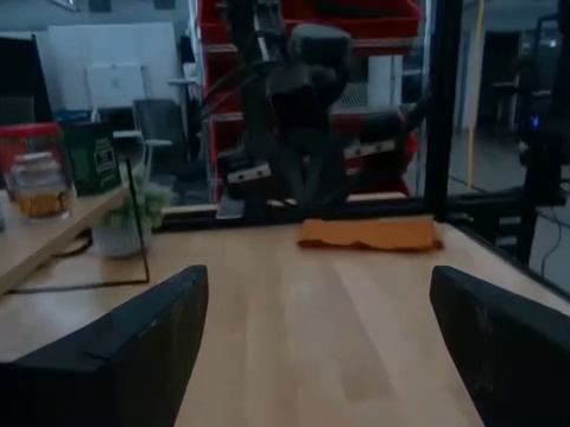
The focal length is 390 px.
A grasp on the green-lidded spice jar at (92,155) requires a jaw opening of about five centimetres.
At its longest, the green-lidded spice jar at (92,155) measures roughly eight centimetres.
